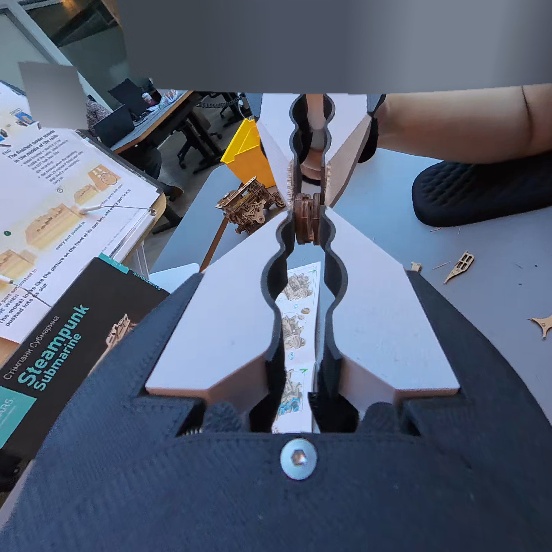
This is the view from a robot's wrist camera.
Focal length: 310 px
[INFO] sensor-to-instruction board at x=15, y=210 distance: 41.8 cm
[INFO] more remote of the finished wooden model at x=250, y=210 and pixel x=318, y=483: The finished wooden model at x=250, y=210
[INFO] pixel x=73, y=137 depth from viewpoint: 49.1 cm
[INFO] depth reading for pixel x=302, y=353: 36.8 cm
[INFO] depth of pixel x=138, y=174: 54.0 cm
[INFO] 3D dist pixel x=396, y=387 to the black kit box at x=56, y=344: 37.7 cm
